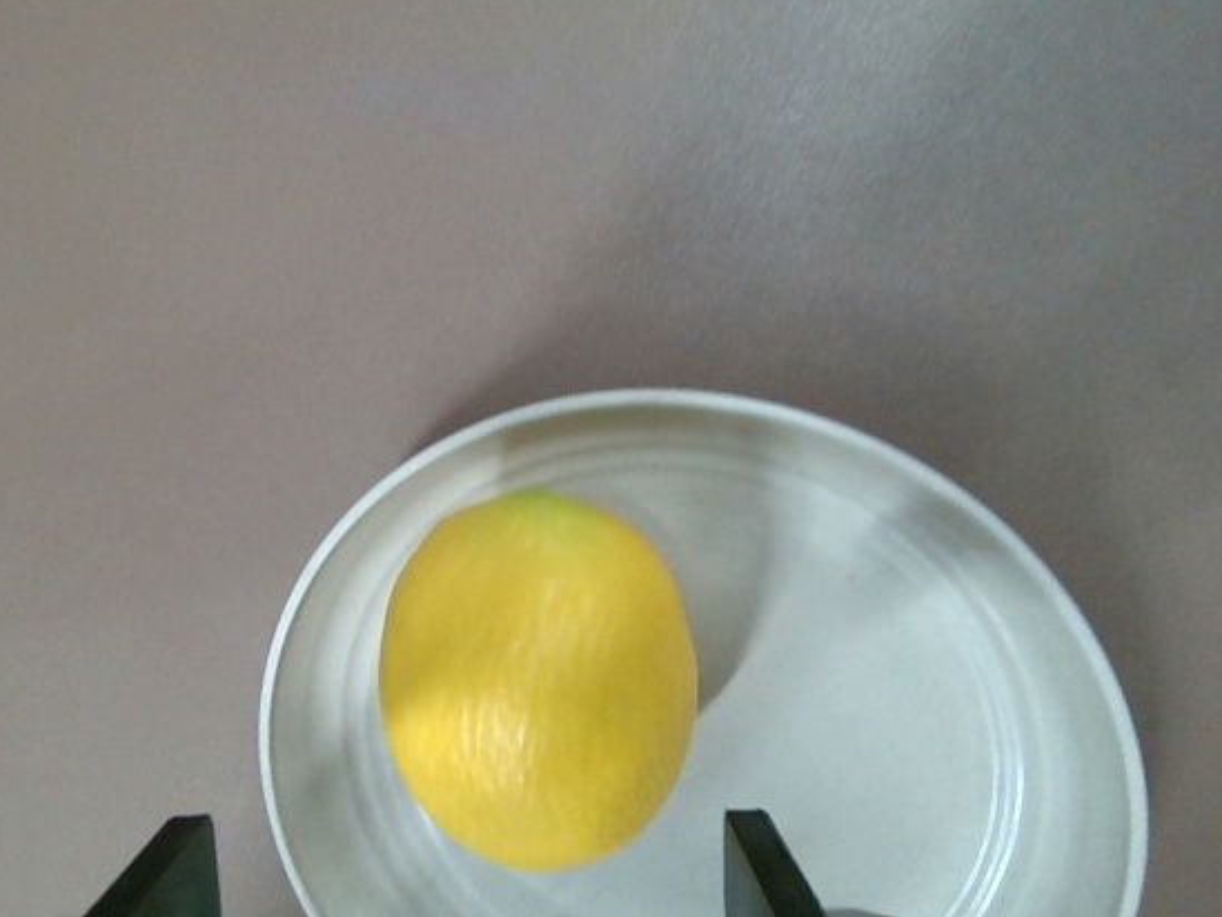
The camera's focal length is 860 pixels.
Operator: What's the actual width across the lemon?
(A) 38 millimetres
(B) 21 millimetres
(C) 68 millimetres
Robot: C
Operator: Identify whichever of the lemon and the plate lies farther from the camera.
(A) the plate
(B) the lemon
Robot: A
